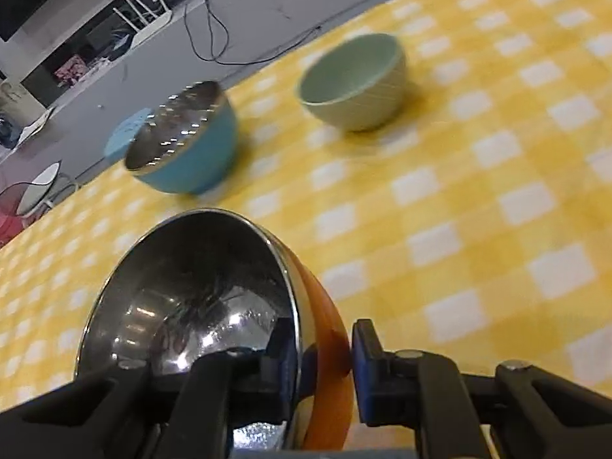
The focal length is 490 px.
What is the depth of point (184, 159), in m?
0.428
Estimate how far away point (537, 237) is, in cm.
26.4
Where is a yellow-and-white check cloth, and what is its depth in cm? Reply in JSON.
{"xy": [592, 197], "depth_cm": 25.9}
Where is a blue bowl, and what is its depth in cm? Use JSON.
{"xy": [182, 150], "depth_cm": 42.1}
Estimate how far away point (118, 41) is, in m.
1.799
